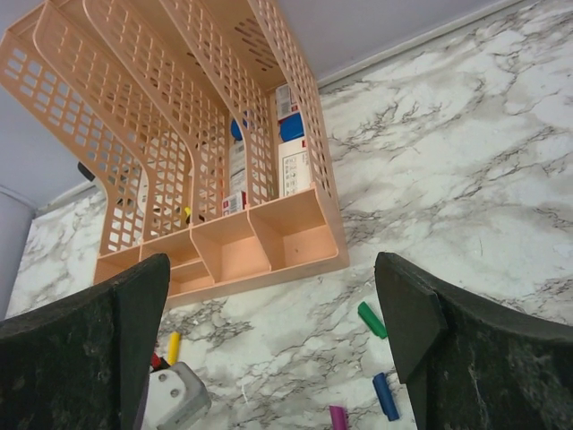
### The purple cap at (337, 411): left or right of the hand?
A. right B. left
A

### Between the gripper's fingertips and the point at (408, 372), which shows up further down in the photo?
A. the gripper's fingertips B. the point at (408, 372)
B

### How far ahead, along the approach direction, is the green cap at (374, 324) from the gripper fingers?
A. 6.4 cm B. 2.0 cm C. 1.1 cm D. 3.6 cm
A

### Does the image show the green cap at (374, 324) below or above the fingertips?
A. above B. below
B

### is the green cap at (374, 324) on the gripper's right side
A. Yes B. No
A

